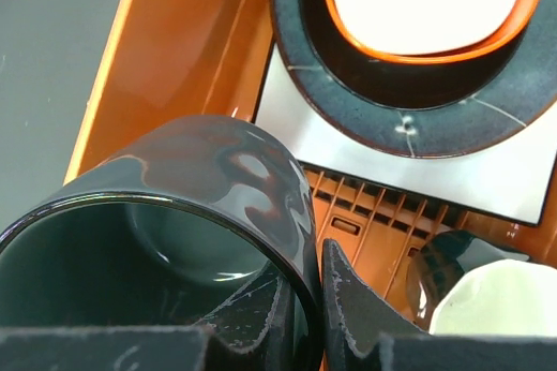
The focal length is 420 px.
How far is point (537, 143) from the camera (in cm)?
28.6
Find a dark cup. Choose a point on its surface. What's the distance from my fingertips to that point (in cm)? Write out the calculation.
Where the fingertips would meet: pixel (310, 248), depth ≈ 14.9 cm
Dark cup: pixel (151, 238), depth ≈ 16.4 cm
Forward = object depth - fingertip depth = 16.4 - 14.9 = 1.5 cm
Right of the fingertips ≈ -6.3 cm
Down from the fingertips ≈ -0.2 cm
Straight-line distance = √(forward² + right² + down²) = √(1.5² + (-6.3)² + (-0.2)²) = 6.5 cm
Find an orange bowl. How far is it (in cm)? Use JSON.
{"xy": [515, 21], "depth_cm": 21.3}
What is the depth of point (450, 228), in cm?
31.7
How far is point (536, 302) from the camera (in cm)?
21.1
